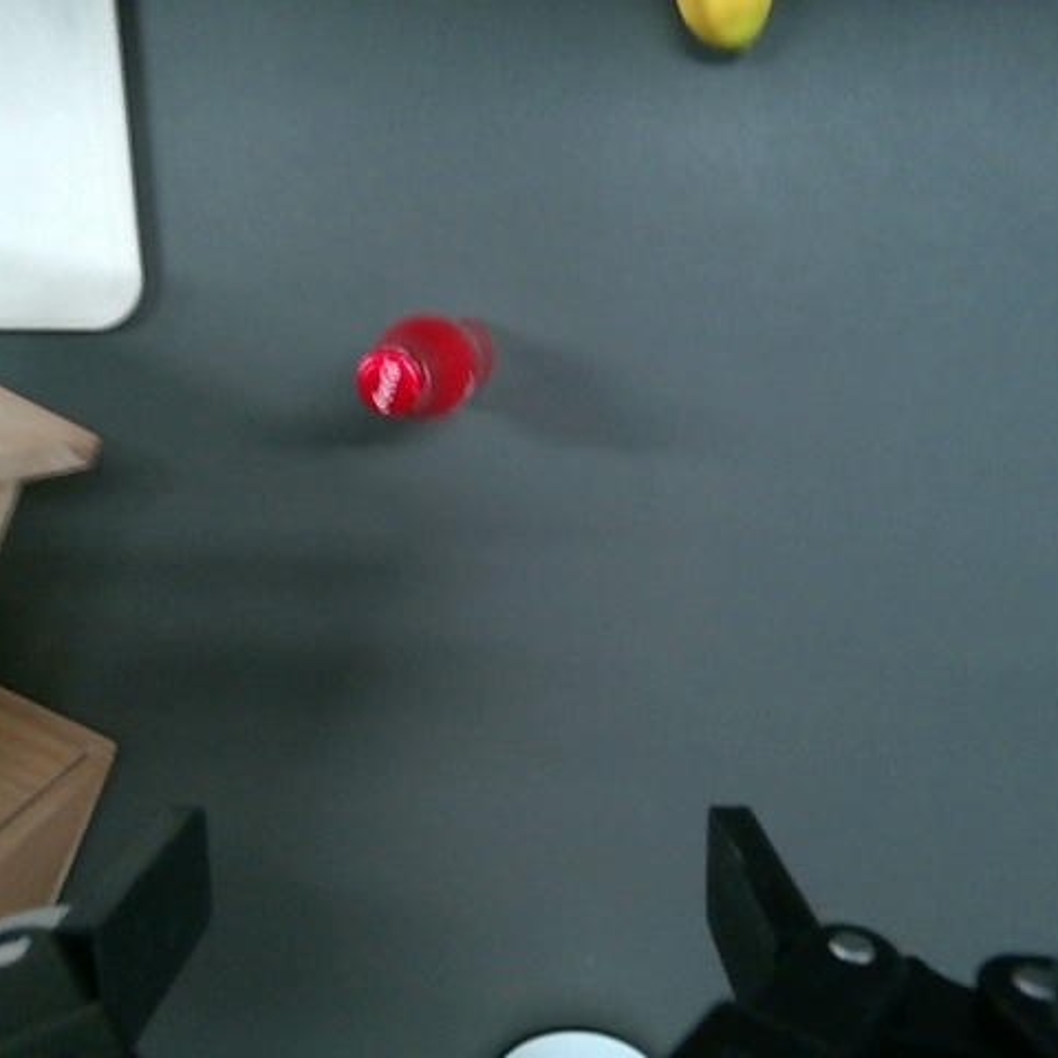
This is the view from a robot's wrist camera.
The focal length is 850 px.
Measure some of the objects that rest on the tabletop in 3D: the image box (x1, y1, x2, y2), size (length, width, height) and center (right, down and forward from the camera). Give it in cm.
- red bottle: [357, 315, 494, 417]; [5.2, 4.7, 15.0]; [-4.8, -9.0, 45.6] cm

